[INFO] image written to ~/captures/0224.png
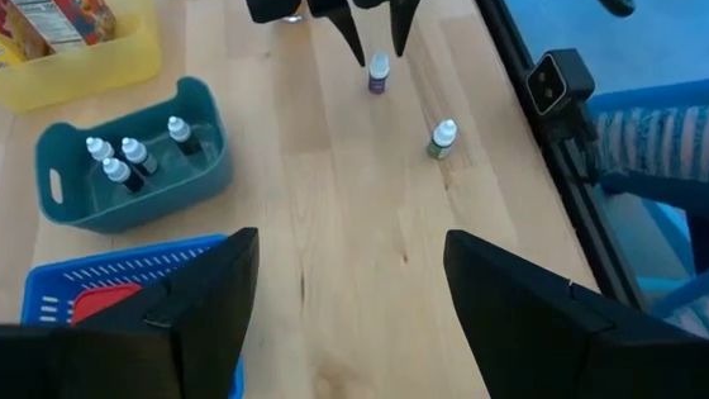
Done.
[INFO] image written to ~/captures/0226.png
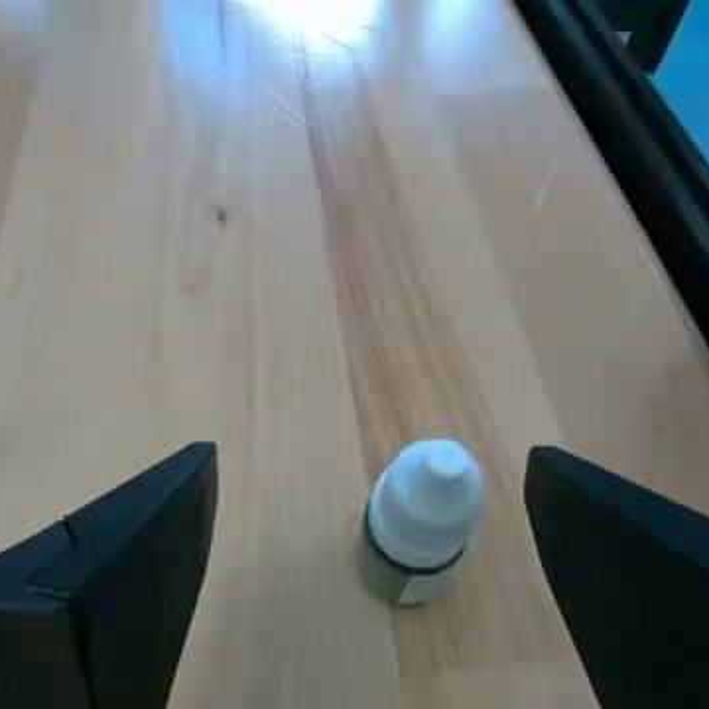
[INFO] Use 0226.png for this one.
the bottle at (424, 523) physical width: 0.7 inches
